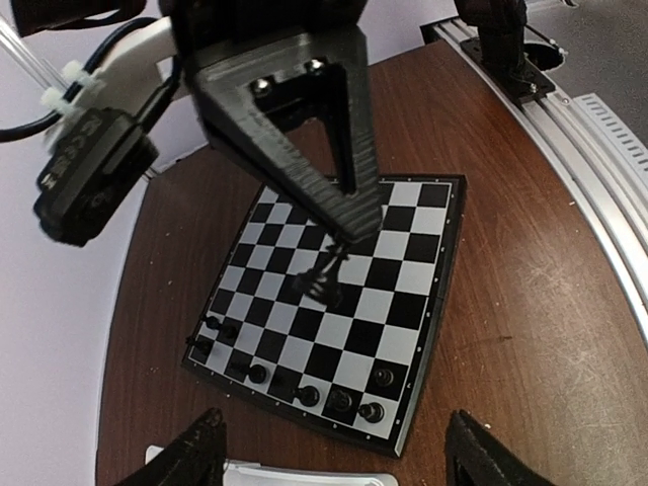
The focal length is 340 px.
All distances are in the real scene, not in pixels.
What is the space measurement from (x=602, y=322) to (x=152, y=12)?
793 millimetres

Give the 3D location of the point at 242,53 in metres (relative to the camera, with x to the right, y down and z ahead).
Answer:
(-0.031, -0.068, 0.099)

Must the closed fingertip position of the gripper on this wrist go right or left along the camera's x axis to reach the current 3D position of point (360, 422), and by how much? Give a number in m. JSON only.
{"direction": "right", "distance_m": 0.022}

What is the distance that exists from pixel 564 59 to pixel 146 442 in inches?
31.67

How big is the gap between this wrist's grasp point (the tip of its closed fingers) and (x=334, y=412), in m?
0.20

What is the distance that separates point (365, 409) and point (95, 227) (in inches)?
9.08

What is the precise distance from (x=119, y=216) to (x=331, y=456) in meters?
0.66

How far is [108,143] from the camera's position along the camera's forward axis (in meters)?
0.10

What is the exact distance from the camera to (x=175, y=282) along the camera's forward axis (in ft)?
1.57

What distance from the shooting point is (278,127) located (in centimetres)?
13.9

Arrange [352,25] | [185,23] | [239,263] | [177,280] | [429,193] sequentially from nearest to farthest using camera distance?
[185,23], [352,25], [429,193], [239,263], [177,280]

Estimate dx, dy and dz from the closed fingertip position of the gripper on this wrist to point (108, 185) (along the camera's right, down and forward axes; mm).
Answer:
(-85, -78, 14)

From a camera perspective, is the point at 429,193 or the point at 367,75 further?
the point at 429,193

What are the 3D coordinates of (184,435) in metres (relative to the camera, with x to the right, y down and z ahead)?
(-0.038, 0.047, 0.074)

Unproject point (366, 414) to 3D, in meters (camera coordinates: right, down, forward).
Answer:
(0.027, 0.130, 0.253)

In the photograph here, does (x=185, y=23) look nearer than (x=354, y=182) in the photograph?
Yes

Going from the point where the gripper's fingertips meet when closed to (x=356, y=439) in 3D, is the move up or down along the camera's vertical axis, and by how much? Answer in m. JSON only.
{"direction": "down", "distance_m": 0.102}

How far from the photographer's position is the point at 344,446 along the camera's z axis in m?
0.27

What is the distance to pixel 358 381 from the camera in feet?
0.92

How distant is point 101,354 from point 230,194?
37.6 centimetres

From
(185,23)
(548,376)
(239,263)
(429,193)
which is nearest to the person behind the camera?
(185,23)

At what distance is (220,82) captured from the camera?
98mm

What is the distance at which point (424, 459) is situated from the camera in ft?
0.78

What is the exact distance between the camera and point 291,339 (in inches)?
12.92

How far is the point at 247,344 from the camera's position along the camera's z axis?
34.7 cm

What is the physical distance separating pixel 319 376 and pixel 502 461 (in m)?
0.25
